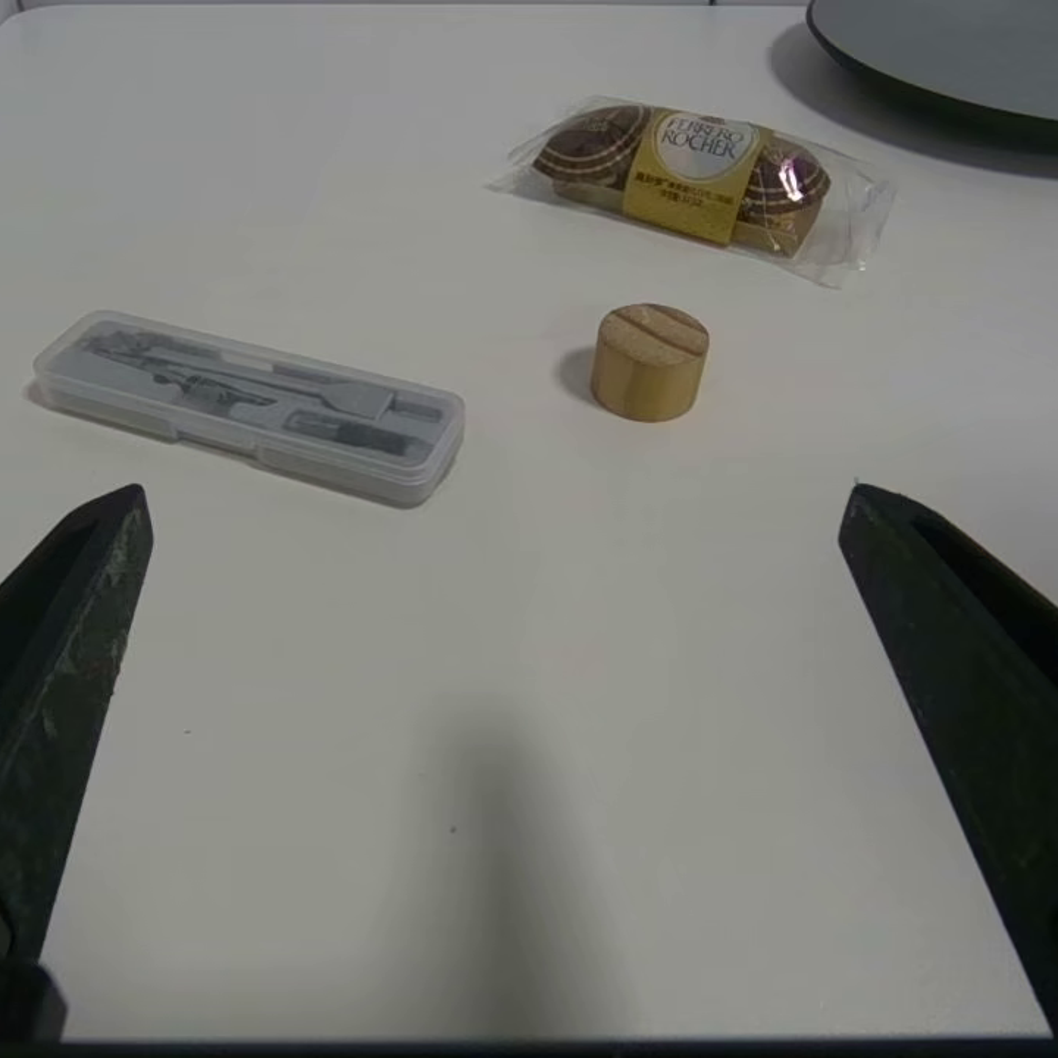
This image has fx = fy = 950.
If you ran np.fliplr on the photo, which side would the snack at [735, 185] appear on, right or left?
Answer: left
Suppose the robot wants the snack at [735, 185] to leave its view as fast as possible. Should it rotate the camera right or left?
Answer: left
